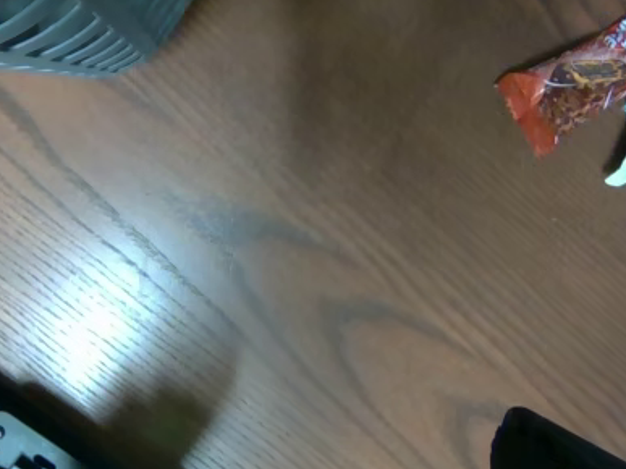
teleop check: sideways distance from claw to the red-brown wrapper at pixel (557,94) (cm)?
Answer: 18.5 cm right.
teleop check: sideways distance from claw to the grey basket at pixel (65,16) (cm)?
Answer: 4.7 cm left.
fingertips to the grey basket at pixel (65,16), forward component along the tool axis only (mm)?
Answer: 85 mm.
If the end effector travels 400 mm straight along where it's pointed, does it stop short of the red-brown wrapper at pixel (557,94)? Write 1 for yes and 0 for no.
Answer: 0
